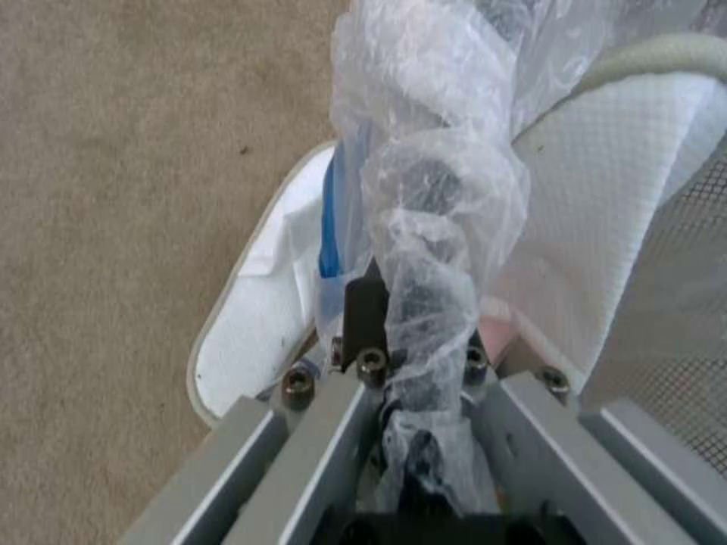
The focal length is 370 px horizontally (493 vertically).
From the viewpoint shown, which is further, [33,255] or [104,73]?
[104,73]

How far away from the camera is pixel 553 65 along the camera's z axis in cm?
14.1

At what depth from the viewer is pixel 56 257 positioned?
350 millimetres

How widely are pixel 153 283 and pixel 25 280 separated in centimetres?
11.1

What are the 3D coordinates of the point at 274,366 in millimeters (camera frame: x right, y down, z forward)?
(-84, 66, 352)

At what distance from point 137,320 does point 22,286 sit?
105 mm

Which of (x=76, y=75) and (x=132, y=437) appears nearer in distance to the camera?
(x=132, y=437)

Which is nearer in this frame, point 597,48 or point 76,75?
point 597,48

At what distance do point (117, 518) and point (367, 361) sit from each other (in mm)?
324

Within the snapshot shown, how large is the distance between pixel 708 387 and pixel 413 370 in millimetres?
209

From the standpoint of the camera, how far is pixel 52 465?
0.31m

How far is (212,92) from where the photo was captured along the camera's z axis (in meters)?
0.43

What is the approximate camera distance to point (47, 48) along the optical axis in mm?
403

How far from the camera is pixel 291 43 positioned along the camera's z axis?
0.47 metres

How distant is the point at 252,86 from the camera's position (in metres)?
0.44

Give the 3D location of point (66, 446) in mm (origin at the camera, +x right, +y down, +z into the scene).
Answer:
(-256, 111, 315)

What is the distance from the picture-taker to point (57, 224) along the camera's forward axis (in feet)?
1.17

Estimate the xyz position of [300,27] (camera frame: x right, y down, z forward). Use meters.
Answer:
(-0.081, -0.242, 0.478)

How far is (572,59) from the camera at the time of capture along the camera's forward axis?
0.14 meters

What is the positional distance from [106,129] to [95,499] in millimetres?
278

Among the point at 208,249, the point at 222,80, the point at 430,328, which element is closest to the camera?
the point at 430,328

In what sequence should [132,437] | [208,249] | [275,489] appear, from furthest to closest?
[208,249], [132,437], [275,489]

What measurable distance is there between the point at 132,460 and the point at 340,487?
0.32 m
